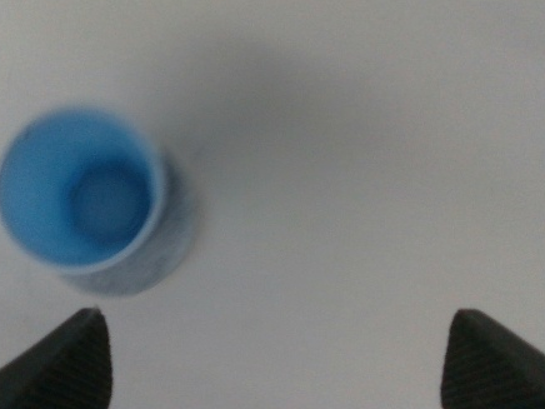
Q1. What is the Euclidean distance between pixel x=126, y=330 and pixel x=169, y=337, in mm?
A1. Approximately 24 millimetres.

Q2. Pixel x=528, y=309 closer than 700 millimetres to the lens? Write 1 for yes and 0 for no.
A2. 1

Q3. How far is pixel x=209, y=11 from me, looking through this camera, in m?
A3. Approximately 0.341 metres.

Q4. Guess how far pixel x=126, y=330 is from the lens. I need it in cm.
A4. Approximately 31.5 centimetres.

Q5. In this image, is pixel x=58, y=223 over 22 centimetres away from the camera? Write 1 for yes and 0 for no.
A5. 1

